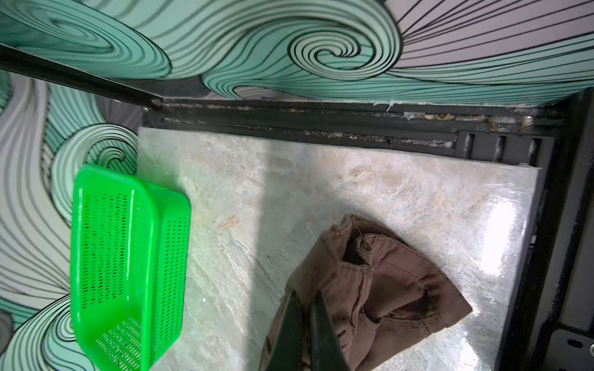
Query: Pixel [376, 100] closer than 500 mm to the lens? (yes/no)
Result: yes
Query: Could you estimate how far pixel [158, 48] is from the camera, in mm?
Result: 261 mm
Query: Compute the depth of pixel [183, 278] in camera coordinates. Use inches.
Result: 17.0 in
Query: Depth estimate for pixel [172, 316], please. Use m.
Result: 0.414 m
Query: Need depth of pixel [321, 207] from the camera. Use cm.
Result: 31.3 cm
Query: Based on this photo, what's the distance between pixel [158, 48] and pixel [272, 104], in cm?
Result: 18.3 cm
